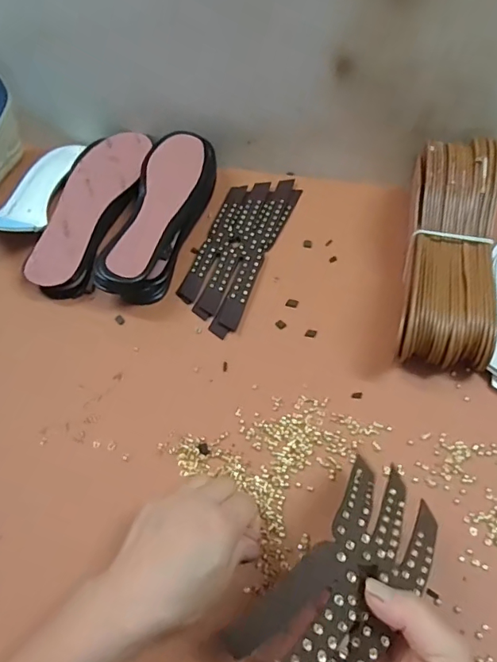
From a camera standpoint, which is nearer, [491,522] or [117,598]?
[117,598]

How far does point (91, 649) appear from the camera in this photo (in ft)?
0.914

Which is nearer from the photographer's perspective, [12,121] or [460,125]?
[460,125]

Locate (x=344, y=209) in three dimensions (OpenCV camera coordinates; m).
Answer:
(0.110, -0.141, 0.573)

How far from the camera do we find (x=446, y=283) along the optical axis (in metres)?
0.437

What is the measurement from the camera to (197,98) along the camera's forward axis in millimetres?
582

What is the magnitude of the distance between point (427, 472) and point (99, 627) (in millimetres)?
261

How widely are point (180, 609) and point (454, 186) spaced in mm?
425

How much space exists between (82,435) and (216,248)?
234 millimetres

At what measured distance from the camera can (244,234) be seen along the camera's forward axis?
54.4 cm

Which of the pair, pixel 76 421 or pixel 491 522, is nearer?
pixel 491 522

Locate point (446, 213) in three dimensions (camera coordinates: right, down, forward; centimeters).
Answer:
(18.8, -11.1, 47.0)

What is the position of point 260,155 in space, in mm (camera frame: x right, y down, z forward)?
(14, -214, 606)

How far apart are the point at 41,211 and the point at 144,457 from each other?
1.104 ft

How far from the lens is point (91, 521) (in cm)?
38.6

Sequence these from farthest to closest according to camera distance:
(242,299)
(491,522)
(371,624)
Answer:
(242,299) > (491,522) > (371,624)

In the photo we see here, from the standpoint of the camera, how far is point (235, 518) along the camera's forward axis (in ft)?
1.087

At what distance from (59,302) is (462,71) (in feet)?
1.512

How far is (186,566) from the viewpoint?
0.991ft

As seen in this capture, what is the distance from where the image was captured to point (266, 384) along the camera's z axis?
0.447 m

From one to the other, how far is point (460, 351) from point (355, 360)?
9.1cm

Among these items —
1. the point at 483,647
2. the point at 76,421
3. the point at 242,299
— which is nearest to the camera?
the point at 483,647

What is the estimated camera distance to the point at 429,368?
0.444m
